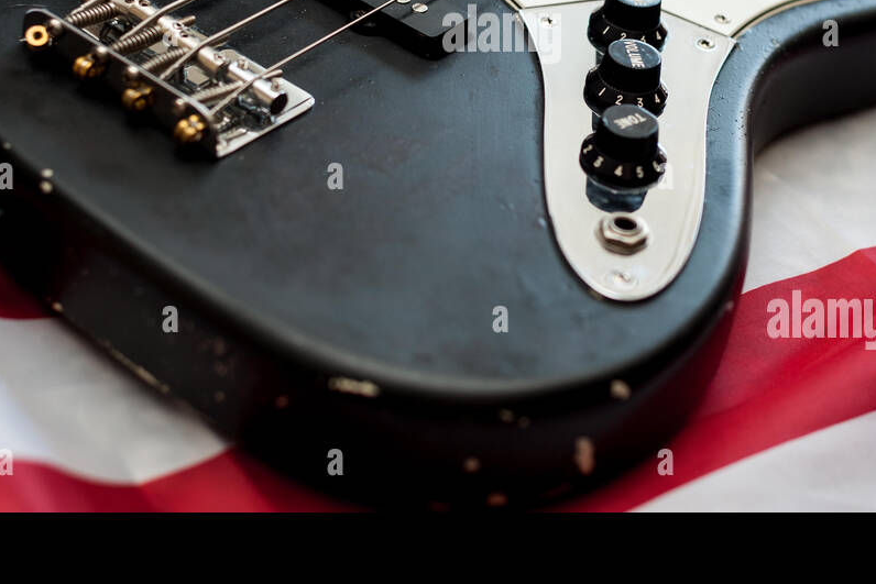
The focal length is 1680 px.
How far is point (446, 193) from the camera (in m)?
0.455
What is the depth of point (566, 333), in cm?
42.8
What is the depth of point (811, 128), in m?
0.591
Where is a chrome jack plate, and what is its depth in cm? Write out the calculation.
Position in the image: (593, 213)
Edges: (593, 1), (634, 299)
Size in pixels = √((634 - 593)² + (299 - 1)²) = 301 px
Real size ≈ 8.3 cm
Distance = focal length × real size / size in pixels = 1680 × 8.3 / 301 = 46.3 cm
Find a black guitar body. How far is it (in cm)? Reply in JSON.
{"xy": [385, 116], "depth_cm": 47.5}
